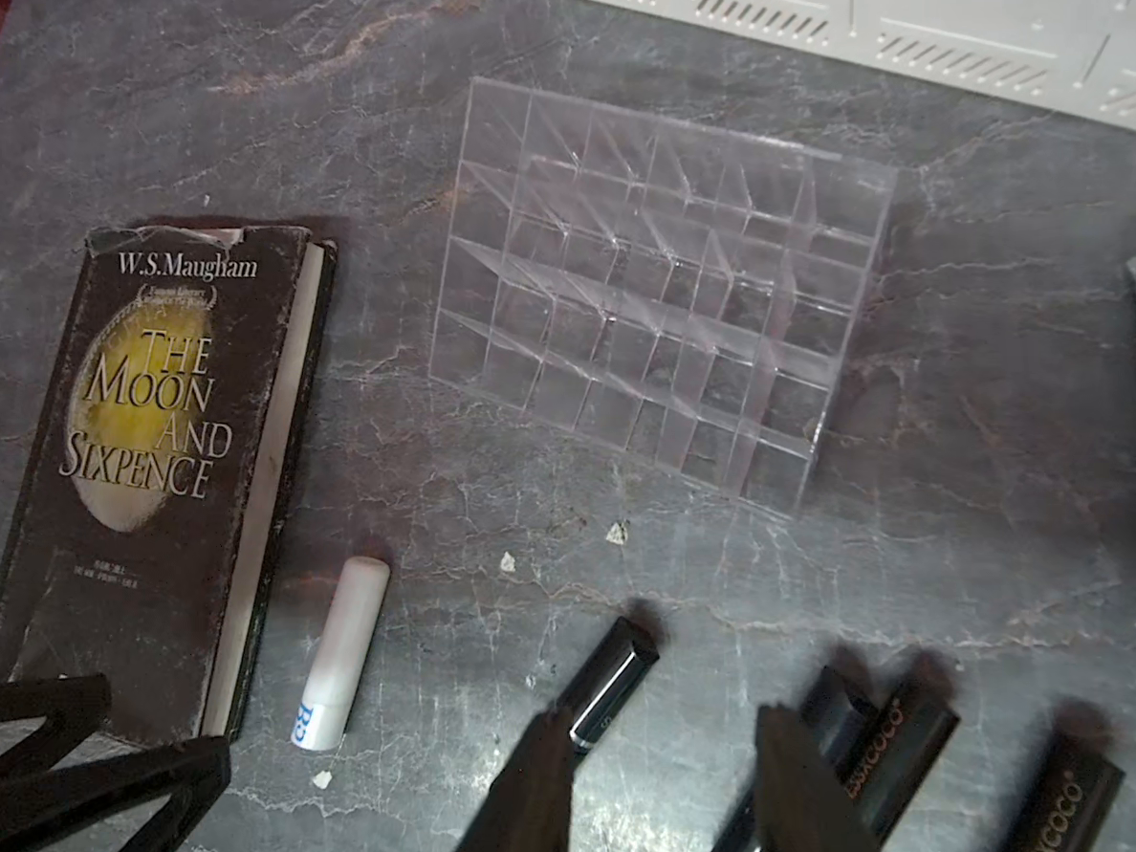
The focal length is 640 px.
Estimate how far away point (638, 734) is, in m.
0.237
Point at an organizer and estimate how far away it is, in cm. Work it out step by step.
Pixel: (656, 268)
Endpoints: (447, 243), (846, 343)
Apparent size = √((846 - 447)² + (343 - 243)²) = 411 px
Actual size ≈ 18.2 cm
Distance from the camera = focal length × actual size / apparent size = 640 × 18.2 / 411 = 28.3 cm
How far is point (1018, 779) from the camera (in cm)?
20.4
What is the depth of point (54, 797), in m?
0.146
